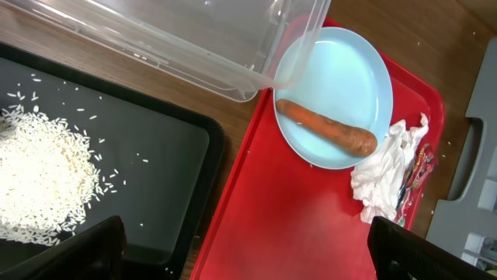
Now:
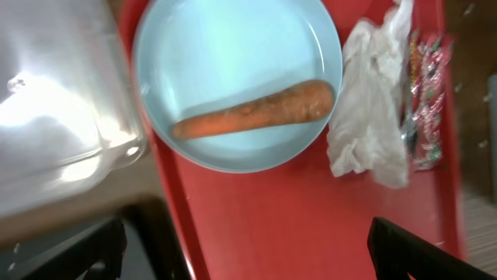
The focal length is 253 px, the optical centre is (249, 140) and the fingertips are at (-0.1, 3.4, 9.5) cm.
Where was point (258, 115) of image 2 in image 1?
[334, 128]
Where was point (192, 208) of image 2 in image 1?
[245, 161]
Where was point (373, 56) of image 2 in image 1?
[404, 141]
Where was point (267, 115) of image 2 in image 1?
[338, 132]
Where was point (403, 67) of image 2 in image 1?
[413, 158]
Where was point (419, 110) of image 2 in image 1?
[408, 190]
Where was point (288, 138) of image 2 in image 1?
[330, 158]
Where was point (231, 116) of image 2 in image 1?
[319, 118]
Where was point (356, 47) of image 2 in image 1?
[396, 131]
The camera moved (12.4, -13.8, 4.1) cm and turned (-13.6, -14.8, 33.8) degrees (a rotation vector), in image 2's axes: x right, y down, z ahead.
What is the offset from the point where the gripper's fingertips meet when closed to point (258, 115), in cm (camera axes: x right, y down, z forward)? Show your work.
Same point in image 1: (334, 128)
Lens distortion: small
Without the rotation = (334, 128) rotated by (13.6, 14.8, -33.8) degrees = (375, -13)
Disparity in y = -13 - 115 = -128 px
Pixels from centre = -13 - 140 = -153 px
Depth = (focal length · move down - pixels from centre · move ahead) / disparity = (253 · (-13.8) - (-153) · 4.1) / (-128) = (-3491.4 - (-627.3)) / (-128) = -2864.1 / (-128) = 22.4 cm
Right of the camera = (x - centre x) · depth / focal length = (258 - 249) · 22.4 / 253 = 0.8 cm
Down from the camera = (y - centre y) · depth / focal length = (115 - 140) · 22.4 / 253 = -2.2 cm
Offset = (right, down, depth) - fingertips = (0.8, -2.2, 22.4) - (-0.1, 3.4, 9.5) = (0.9, -5.6, 12.9) cm
Would the fingertips close on that exact spot? no
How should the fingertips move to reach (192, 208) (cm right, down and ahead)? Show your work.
Same point in image 1: (245, 161)
Lens distortion: small
Without the rotation = (245, 161) rotated by (13.6, 14.8, -33.8) degrees = (303, 83)
Disparity in y = 83 - 208 = -125 px
Pixels from centre = 83 - 140 = -57 px
Depth = (focal length · move down - pixels from centre · move ahead) / disparity = (253 · (-13.8) - (-57) · 4.1) / (-125) = (-3491.4 - (-233.7)) / (-125) = -3257.7 / (-125) = 26.1 cm
Right of the camera = (x - centre x) · depth / focal length = (192 - 249) · 26.1 / 253 = -5.9 cm
Down from the camera = (y - centre y) · depth / focal length = (208 - 140) · 26.1 / 253 = 7.0 cm
Offset = (right, down, depth) - fingertips = (-5.9, 7.0, 26.1) - (-0.1, 3.4, 9.5) = (-5.8, 3.6, 16.6) cm
Would the fingertips close on that exact spot? no
